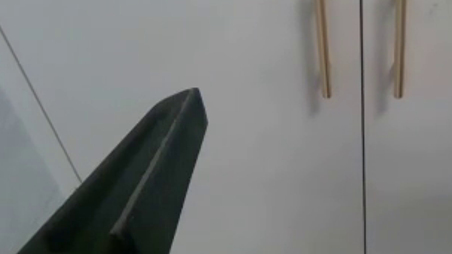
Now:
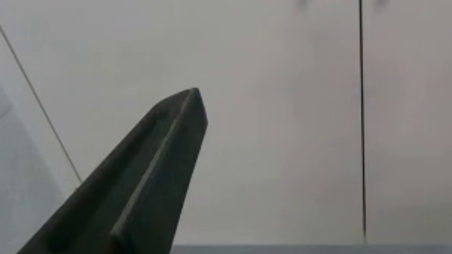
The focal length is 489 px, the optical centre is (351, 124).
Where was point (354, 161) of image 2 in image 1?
[357, 229]
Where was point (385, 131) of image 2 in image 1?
[384, 207]
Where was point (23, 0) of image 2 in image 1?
[72, 108]
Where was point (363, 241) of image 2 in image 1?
out of view
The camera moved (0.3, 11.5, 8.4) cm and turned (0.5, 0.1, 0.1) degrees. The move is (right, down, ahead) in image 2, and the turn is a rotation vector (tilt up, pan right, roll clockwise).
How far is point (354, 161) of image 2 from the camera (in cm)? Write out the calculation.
Same point in image 1: (357, 229)
Lens distortion: small
With the camera's turn undone = (357, 229) rotated by (-0.5, -0.1, -0.1) degrees = (356, 233)
Disparity in y = 233 - 161 = 72 px
Pixels from centre = 233 - 124 = 109 px
Depth = (focal length * move down - pixels from centre * move ahead) / disparity = (489 * 11.5 - 109 * 8.4) / 72 = (5623.5 - 915.6) / 72 = 4707.9 / 72 = 65.4 cm
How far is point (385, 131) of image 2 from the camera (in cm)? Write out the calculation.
Same point in image 1: (384, 207)
Lens distortion: small
With the camera's turn undone = (384, 207) rotated by (-0.5, -0.1, -0.1) degrees = (383, 211)
Disparity in y = 211 - 131 = 80 px
Pixels from centre = 211 - 124 = 87 px
Depth = (focal length * move down - pixels from centre * move ahead) / disparity = (489 * 11.5 - 87 * 8.4) / 80 = (5623.5 - 730.8) / 80 = 4892.7 / 80 = 61.2 cm
